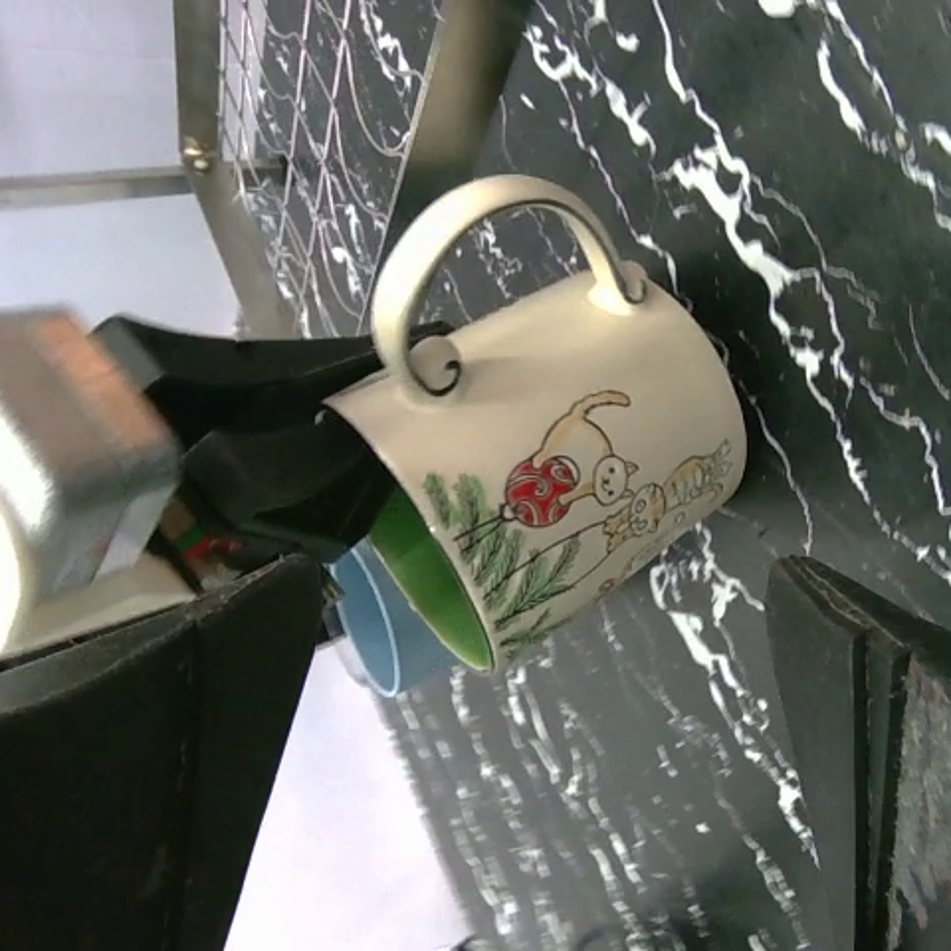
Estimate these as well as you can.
<question>Pulling a string tight with the blue cup as the anchor and the mug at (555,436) as the far end, which way does it stretch in the image, left or right?
A) right
B) left</question>
<answer>A</answer>
<question>Suppose a cable pulls the mug and the blue cup toward the lens at the same speed. Does the mug arrive first?
A) no
B) yes</question>
<answer>B</answer>
<question>If this image were spun half a turn, would the gripper appear left of the blue cup?
A) yes
B) no</question>
<answer>A</answer>
